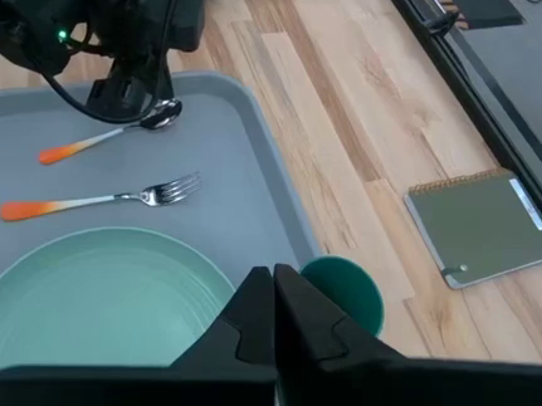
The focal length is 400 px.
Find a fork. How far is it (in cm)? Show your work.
Pixel: (164, 194)
Endpoints: (2, 217), (199, 186)
Span in the image = sqrt((199 - 2)^2 + (217 - 186)^2) = 199 px
True span: about 21.3 cm
Distance = focal length * true span / span in the image = 400 * 21.3 / 199 = 42.8 cm
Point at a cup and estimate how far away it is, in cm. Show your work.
Pixel: (335, 274)
Endpoints: (316, 259), (384, 317)
Span in the image = sqrt((384 - 316)^2 + (317 - 259)^2) = 89 px
True span: about 7.2 cm
Distance = focal length * true span / span in the image = 400 * 7.2 / 89 = 32.4 cm
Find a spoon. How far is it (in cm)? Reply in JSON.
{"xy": [161, 118], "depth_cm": 49.5}
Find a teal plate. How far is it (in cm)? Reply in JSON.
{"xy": [113, 296], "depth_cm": 39.0}
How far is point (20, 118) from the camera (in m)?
0.476
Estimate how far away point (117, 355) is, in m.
0.371
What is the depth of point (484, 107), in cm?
60.0
